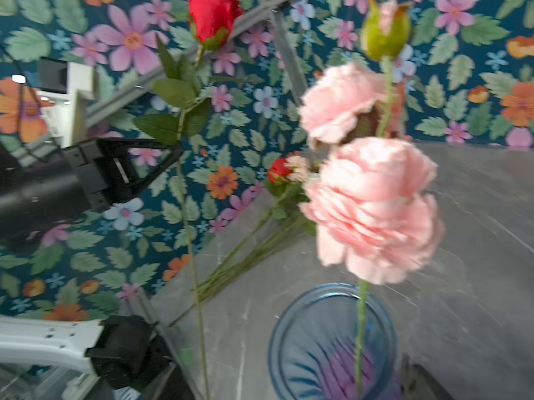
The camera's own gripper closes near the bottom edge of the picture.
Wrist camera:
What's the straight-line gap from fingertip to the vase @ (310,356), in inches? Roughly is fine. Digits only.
7
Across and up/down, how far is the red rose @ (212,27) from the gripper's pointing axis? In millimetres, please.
left 78, up 120
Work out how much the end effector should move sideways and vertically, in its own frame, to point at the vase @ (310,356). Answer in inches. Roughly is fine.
right 1, down 5
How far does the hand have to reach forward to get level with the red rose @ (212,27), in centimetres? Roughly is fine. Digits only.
28
